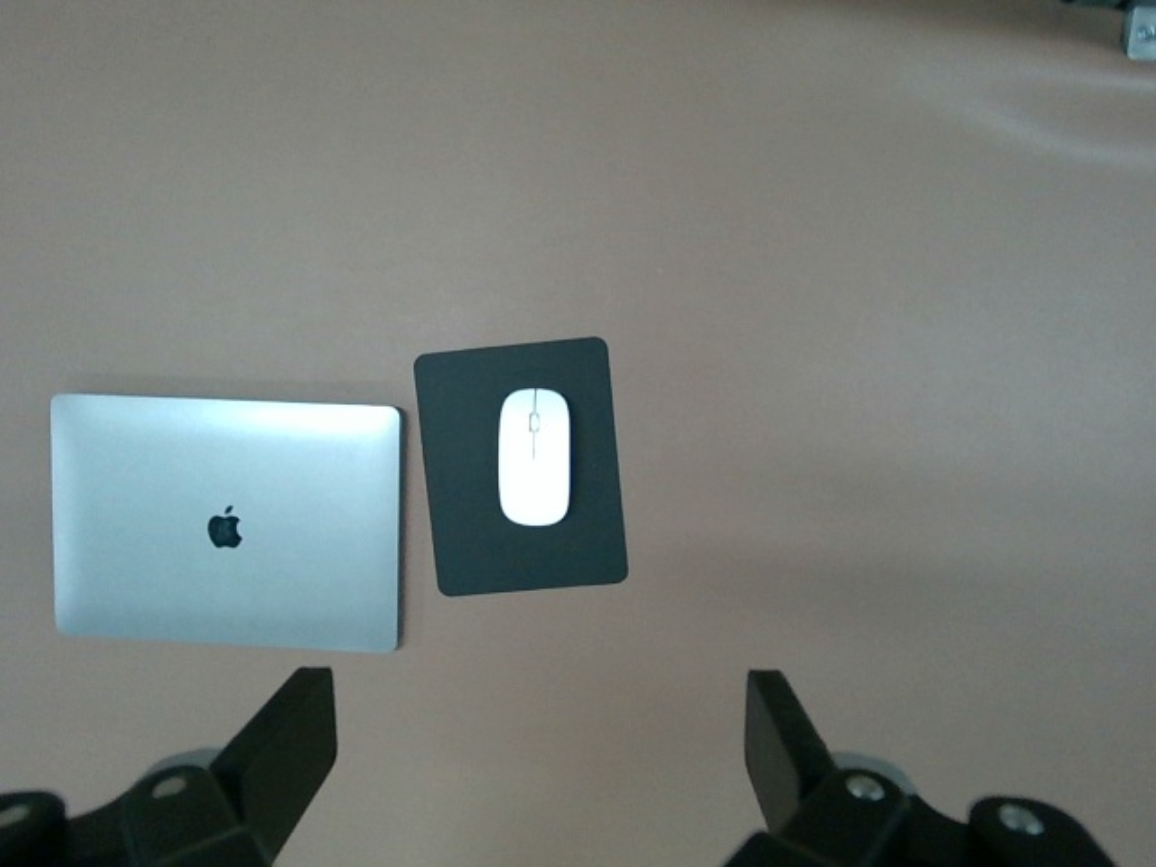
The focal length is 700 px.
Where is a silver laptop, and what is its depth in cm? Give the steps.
Location: (223, 522)
Edge pixels: (52, 516), (398, 529)
Size in the image = √((398 − 52)² + (529 − 516)²) = 346 px
True size ≈ 30.2 cm
Depth = focal length × true size / size in the image = 700 × 30.2 / 346 = 61.1 cm
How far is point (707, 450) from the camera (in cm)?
58.9
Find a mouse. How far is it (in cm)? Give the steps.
Location: (535, 414)
Edge pixels: (534, 389), (534, 526)
Size in the image = 526 − 389 = 137 px
True size ≈ 11.3 cm
Depth = focal length × true size / size in the image = 700 × 11.3 / 137 = 57.7 cm
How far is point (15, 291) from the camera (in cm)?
59.4
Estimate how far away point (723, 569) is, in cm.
59.4
